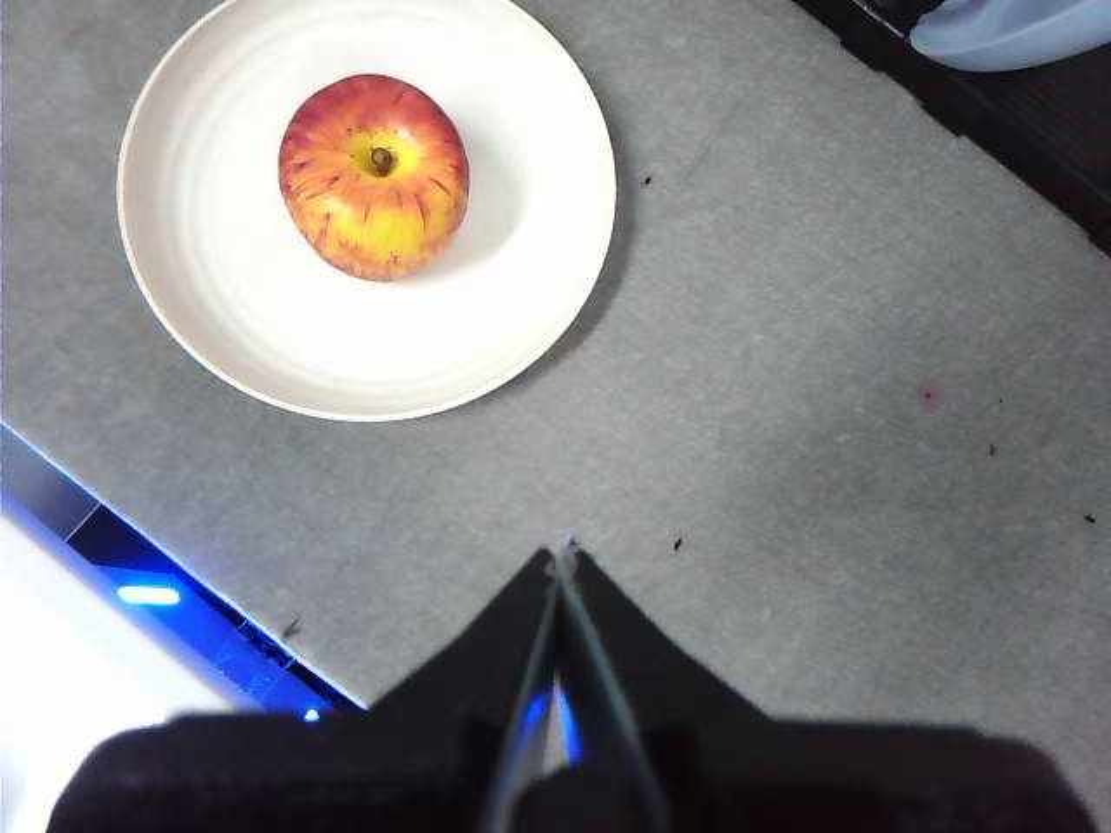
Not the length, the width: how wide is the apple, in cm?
about 6.9 cm
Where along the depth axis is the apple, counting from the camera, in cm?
about 28.8 cm
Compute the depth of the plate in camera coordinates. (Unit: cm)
about 33.1 cm
